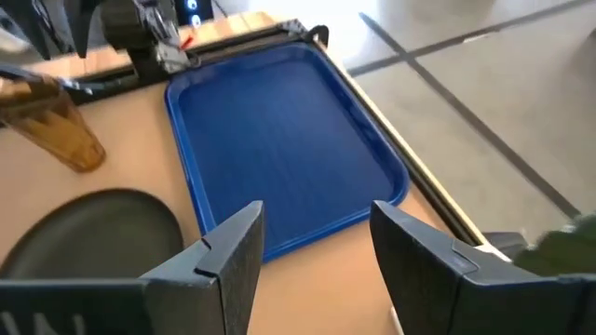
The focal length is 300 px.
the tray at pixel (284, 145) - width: 0.361 m.
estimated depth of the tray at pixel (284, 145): 0.582 m.
